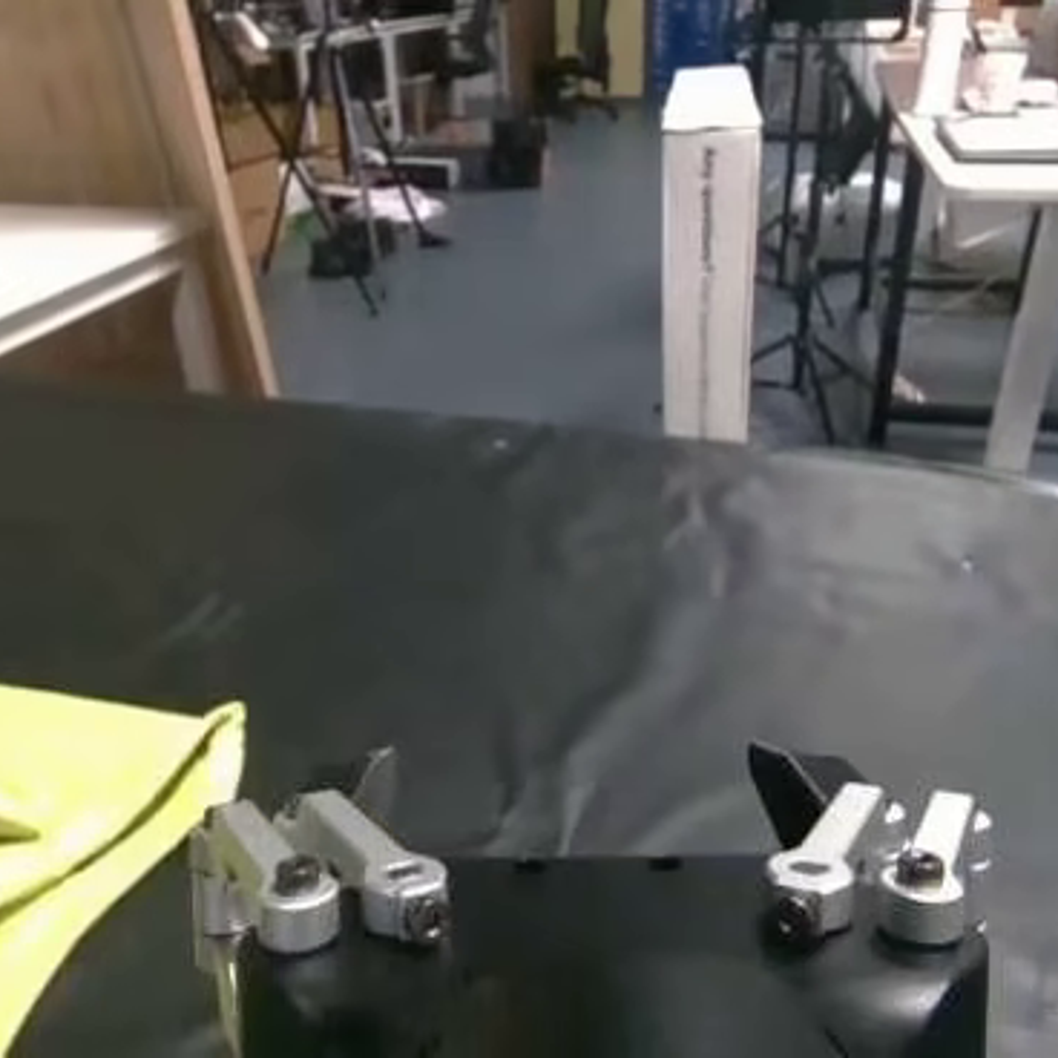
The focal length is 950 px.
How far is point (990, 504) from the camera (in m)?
0.528
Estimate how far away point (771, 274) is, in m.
3.663
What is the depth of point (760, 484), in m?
0.561
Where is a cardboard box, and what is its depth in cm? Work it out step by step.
Position in the image: (714, 119)
Edges: (665, 254), (754, 254)
Span in pixels = 754 - 665 = 89 px
Actual span ≈ 10.9 cm
Distance from the camera = focal length * actual span / span in pixels = 950 * 10.9 / 89 = 116.3 cm
